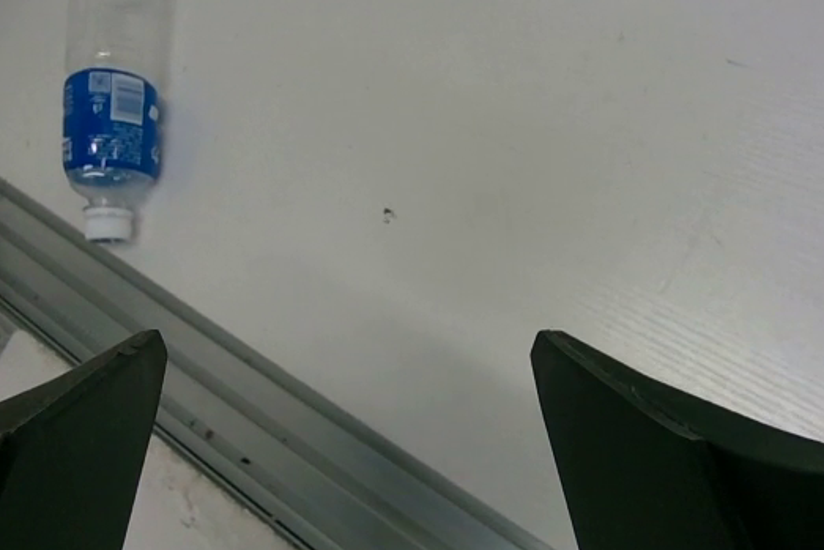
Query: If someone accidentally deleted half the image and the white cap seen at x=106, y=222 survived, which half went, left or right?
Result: Right.
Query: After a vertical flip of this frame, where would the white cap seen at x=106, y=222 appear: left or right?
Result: Left.
